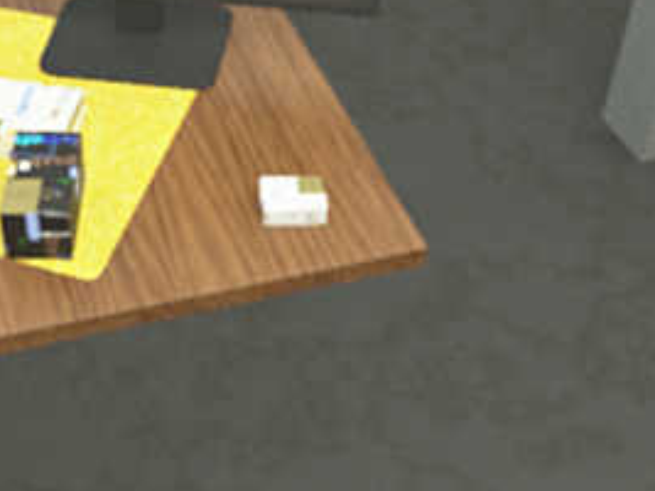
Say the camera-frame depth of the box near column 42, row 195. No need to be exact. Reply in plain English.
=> It's about 1.2 metres away.
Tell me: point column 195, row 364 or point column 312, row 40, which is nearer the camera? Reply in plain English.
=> Point column 195, row 364 is closer to the camera.
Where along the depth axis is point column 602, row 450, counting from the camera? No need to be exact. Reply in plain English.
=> Around 2.0 metres.
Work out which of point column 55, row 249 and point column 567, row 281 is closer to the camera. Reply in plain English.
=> Point column 55, row 249, by the look of it.
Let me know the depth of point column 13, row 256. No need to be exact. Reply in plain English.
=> That's 1.2 metres.
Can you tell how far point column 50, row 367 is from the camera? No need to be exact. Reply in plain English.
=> Maybe 2.0 metres.
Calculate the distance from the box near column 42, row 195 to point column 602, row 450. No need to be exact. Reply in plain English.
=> Approximately 1.1 metres.
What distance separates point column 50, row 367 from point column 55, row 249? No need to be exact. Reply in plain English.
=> Roughly 0.9 metres.
